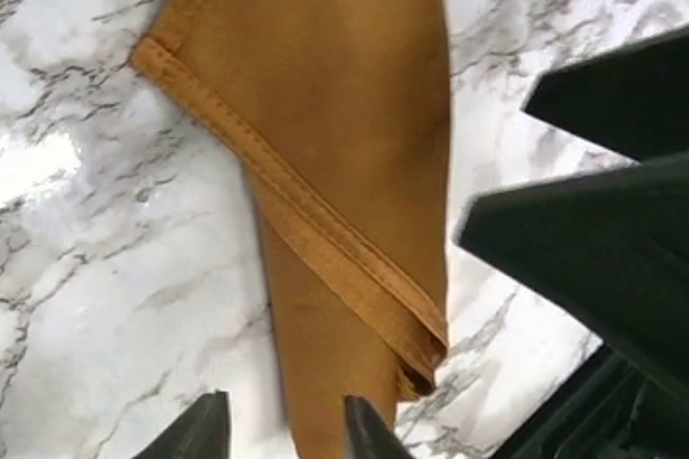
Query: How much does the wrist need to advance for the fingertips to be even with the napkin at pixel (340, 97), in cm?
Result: About 9.5 centimetres.
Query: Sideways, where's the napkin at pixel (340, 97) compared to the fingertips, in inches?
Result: Right: 0.5 inches.
